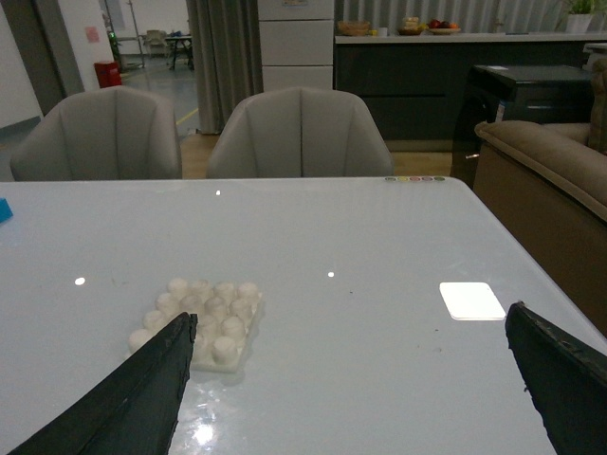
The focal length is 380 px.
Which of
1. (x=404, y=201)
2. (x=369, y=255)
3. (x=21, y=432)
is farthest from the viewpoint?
(x=404, y=201)

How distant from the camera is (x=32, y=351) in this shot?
1.381 feet

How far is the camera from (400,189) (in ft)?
2.779

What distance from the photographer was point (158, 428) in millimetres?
81

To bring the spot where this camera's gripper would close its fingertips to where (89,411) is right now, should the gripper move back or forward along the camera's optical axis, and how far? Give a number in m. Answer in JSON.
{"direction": "back", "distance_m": 0.034}

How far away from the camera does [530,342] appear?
3.48 inches

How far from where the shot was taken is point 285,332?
0.463m

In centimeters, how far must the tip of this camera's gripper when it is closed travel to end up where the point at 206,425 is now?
32.0

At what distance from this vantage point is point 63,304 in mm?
500

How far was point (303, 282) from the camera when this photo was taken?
55.1 cm

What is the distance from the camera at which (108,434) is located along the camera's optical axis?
0.064 meters

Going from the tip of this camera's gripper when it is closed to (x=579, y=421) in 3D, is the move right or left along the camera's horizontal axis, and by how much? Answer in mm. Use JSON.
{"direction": "right", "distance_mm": 48}

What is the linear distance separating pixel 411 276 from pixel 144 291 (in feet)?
1.266

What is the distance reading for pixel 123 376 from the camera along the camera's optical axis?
7.5 centimetres

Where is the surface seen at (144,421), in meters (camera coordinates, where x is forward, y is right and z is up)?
(0.075, -0.032, -0.038)

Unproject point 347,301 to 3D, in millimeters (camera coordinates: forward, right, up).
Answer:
(515, 59, -95)

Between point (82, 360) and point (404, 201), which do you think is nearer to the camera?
point (82, 360)

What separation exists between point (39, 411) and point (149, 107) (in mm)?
796

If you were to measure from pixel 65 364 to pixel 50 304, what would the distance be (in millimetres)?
133

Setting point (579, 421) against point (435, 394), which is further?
point (435, 394)

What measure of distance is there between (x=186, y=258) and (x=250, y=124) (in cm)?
48.4

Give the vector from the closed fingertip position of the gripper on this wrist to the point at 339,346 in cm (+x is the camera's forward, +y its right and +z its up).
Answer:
(34.4, 3.4, -11.2)

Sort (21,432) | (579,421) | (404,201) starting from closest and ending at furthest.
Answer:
(579,421)
(21,432)
(404,201)

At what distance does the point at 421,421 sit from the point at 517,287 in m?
0.279

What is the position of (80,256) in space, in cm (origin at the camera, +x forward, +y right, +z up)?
(61.8, -36.9, -4.0)

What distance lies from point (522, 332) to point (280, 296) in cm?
44.4

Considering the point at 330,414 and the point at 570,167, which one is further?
the point at 570,167
